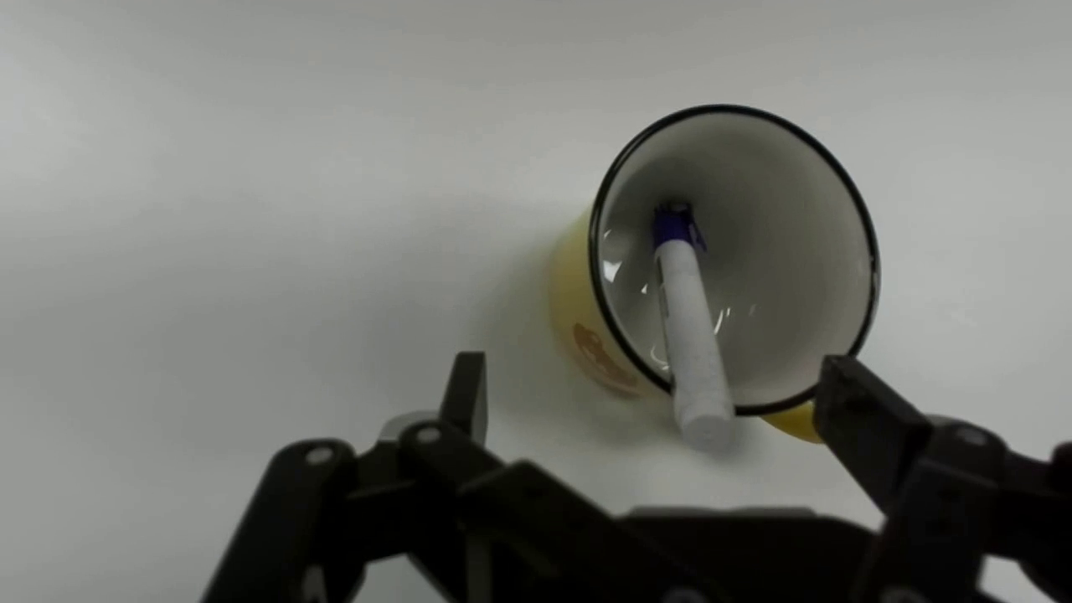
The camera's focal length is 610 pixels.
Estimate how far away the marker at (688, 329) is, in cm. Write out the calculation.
Physical span ≈ 1.3 cm
Edges: (665, 333), (712, 327)
Span in pixels = sqrt((712 - 665)^2 + (333 - 327)^2) = 47 px
Depth = focal length * physical span / span in pixels = 610 * 1.3 / 47 = 16.9 cm
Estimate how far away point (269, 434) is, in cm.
23.0
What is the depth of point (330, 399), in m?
0.24
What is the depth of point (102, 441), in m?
0.22
